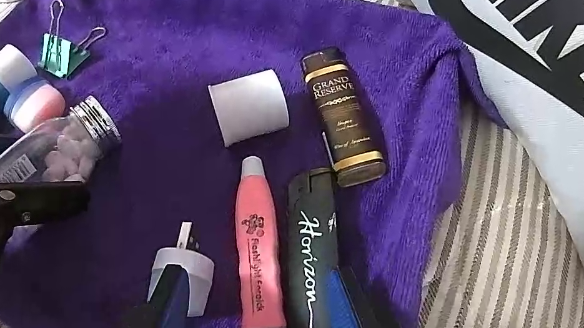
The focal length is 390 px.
**Question:** How wide does the hand have to open to take the white bottle cap at (251,106) (centimetres)?
**Answer:** About 3.1 centimeters.

**Question:** Length of the straight line joining the brown tube at (355,157) and the white bottle cap at (251,106) (centimetres)?
**Answer:** It comes to 5.0 centimeters.

